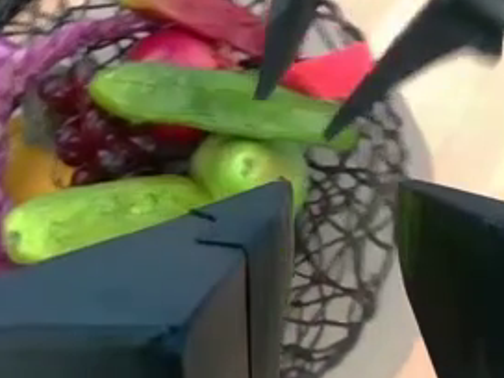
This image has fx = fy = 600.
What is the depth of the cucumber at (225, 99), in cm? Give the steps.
Physical size ≈ 3.7 cm
Edge pixels: (221, 132), (229, 71)
Size in pixels = √((229 − 221)² + (132 − 71)²) = 62 px
Distance from the camera = focal length × physical size / size in pixels = 600 × 3.7 / 62 = 35.8 cm
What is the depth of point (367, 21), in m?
0.500
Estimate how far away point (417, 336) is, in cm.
41.6
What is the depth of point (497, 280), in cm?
7.3
